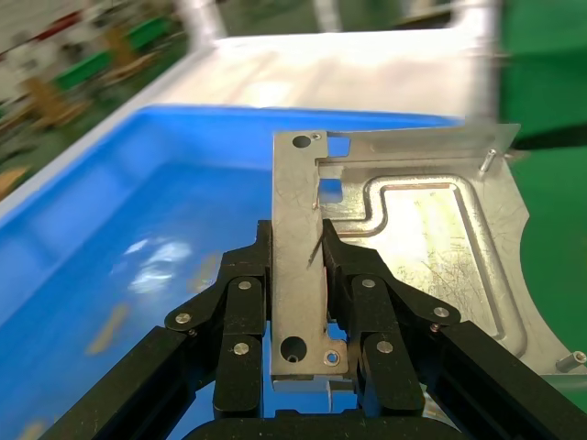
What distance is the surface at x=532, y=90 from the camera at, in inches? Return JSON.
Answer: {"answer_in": 46.9}
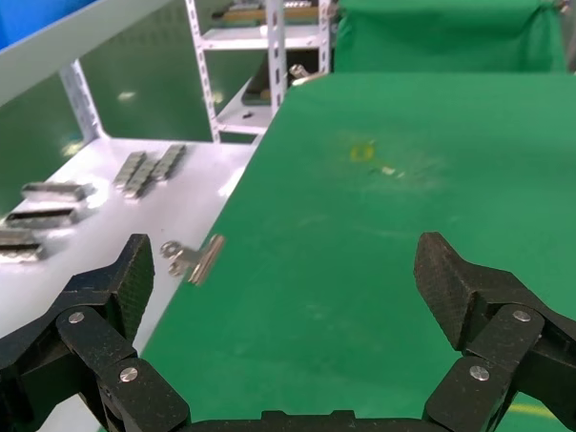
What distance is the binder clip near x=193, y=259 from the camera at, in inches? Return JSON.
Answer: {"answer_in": 18.6}
